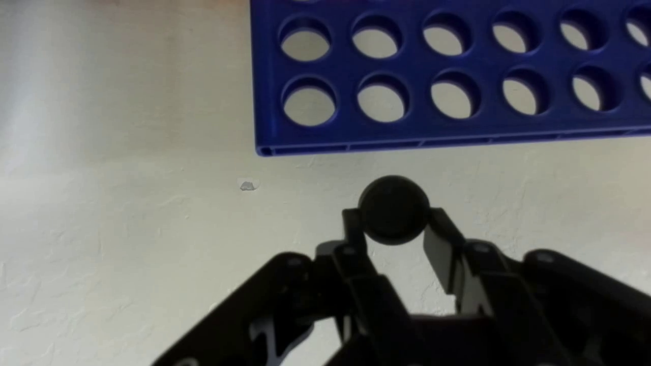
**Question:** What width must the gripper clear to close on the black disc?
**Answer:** ~0.030m.

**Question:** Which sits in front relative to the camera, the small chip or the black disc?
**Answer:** The black disc.

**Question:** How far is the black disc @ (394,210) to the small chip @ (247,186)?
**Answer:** ~0.217m.

